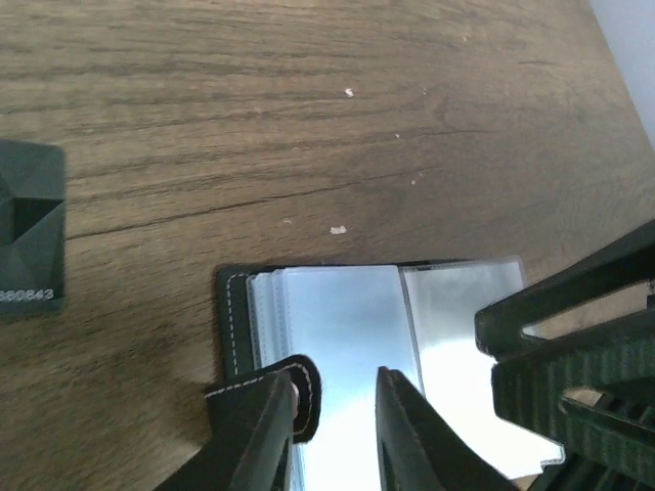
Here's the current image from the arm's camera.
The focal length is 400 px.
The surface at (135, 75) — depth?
14.9 cm
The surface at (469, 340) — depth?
21.3 cm
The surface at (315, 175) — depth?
18.2 cm
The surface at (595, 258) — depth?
12.5 cm
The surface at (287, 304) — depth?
14.5 cm
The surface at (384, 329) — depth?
18.0 cm
